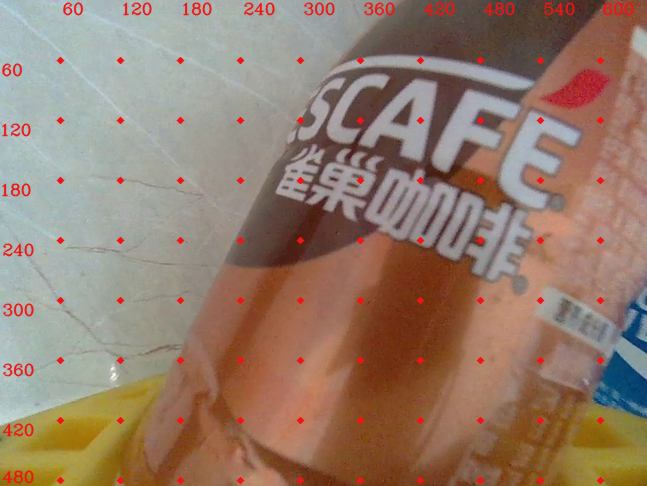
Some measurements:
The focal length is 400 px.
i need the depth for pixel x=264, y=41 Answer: I'd say 3.4 in.
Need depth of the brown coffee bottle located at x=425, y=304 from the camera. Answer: Close to 1.8 in.
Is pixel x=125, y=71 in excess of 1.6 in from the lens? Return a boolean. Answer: True
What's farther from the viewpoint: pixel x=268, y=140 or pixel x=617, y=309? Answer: Pixel x=268, y=140 is further.
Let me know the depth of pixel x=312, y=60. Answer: Somewhere near 3.5 in.
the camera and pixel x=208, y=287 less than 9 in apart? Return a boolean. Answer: True
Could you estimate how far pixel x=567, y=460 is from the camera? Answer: Around 2.2 in.
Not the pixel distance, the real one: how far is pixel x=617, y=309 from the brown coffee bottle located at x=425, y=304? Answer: Around 1.1 in.
